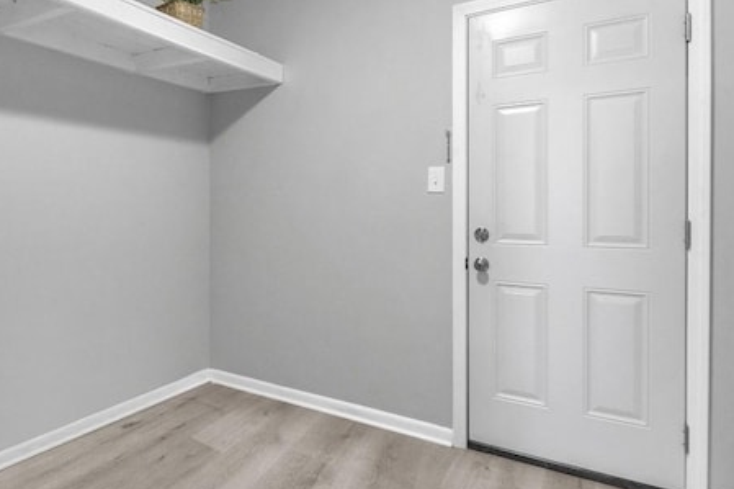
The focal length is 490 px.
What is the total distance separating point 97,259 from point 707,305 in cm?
263

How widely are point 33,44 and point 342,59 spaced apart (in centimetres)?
149

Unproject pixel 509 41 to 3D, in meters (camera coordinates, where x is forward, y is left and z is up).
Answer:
(2.24, -0.62, 0.91)

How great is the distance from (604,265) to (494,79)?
0.93 metres

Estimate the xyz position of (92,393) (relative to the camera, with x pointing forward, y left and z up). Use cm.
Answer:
(234, 138, -75)

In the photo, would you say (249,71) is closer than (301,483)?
No

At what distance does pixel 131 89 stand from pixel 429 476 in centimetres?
237

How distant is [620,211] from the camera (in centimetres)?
211

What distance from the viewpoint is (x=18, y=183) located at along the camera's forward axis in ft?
6.43

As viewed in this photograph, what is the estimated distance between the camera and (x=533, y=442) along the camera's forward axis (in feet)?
7.62

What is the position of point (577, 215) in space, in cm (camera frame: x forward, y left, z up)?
(217, -86, 13)

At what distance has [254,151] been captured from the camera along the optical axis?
9.43 ft

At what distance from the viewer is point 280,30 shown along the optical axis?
2761 millimetres

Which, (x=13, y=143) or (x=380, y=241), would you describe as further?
(x=380, y=241)

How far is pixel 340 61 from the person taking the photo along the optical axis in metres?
2.59

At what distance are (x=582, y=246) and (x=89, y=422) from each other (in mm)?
2448

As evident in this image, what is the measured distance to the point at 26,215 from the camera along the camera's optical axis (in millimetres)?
2000

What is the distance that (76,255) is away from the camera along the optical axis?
7.29ft

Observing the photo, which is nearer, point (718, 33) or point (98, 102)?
point (718, 33)

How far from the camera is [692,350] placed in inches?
80.3

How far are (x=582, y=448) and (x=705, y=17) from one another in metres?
1.75
